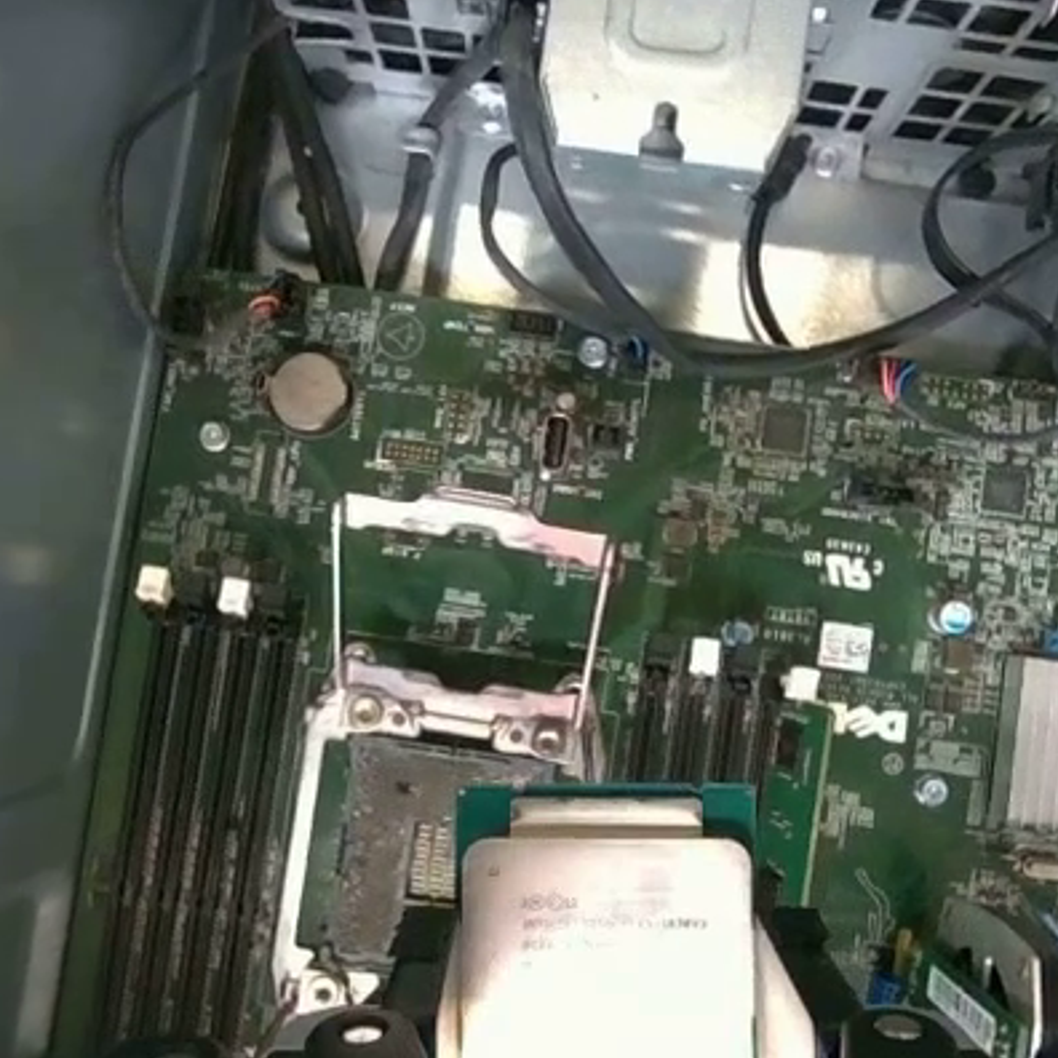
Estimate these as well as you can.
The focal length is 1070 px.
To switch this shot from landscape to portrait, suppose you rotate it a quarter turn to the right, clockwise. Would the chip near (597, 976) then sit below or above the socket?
below
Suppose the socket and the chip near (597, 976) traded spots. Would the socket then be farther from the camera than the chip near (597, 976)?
no
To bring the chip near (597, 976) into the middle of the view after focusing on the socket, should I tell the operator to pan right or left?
right
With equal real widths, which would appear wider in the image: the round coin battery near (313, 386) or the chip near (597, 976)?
the chip
